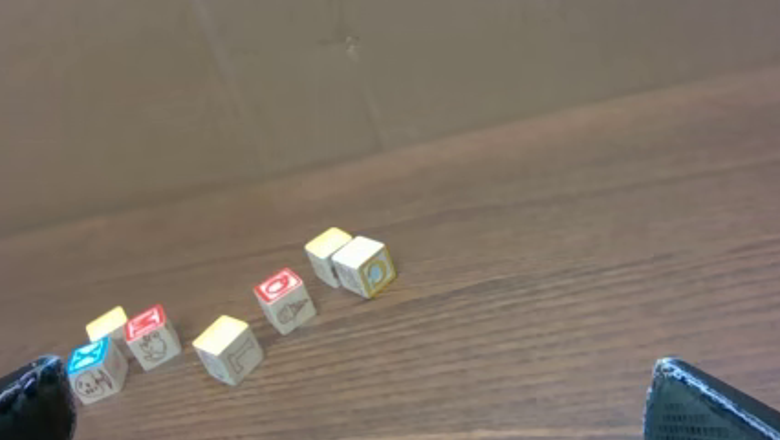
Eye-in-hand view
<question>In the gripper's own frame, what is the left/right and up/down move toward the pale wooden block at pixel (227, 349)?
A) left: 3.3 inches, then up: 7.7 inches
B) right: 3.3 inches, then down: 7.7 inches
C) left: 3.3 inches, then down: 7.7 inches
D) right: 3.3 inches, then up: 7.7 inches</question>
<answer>C)</answer>
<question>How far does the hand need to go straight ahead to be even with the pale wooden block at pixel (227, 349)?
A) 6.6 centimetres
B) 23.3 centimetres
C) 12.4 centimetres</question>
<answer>B)</answer>
